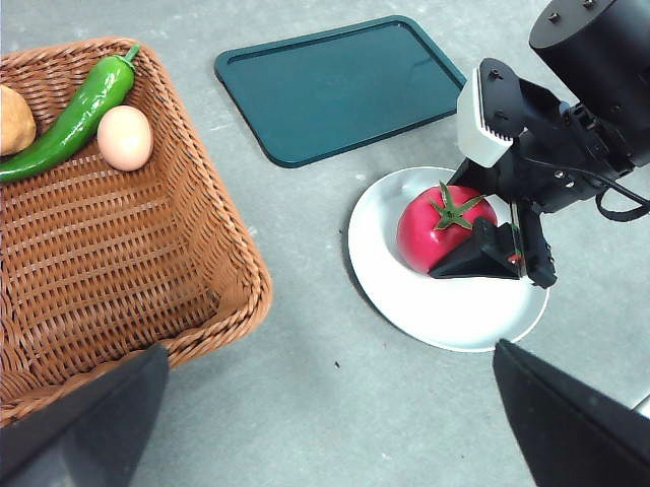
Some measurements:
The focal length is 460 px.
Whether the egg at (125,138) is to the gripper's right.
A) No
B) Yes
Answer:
A)
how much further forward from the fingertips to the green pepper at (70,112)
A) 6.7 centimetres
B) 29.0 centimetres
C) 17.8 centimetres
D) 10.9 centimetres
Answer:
B)
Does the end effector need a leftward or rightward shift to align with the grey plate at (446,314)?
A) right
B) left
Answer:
A)
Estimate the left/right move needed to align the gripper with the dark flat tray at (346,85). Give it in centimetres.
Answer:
right by 1.5 centimetres
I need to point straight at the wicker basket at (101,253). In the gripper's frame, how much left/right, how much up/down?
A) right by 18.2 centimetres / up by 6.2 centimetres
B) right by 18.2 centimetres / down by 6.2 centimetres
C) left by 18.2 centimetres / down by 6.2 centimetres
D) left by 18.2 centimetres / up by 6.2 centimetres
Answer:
C)
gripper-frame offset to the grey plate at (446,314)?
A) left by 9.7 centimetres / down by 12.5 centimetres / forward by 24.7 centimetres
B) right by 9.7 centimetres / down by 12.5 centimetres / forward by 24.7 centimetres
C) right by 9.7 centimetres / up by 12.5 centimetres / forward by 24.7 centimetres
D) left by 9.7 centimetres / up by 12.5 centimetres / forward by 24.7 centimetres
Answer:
B)
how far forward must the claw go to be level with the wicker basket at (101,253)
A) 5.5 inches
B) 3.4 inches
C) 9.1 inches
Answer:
C)
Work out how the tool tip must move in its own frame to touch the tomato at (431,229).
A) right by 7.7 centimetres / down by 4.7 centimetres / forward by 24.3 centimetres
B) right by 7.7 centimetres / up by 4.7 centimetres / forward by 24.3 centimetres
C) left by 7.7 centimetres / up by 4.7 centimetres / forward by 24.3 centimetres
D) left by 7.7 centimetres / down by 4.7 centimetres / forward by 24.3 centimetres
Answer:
A)
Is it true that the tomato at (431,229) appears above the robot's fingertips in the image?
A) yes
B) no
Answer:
A)
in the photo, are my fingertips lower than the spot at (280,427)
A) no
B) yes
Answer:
A)
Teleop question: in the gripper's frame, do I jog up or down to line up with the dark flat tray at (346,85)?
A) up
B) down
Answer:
A)
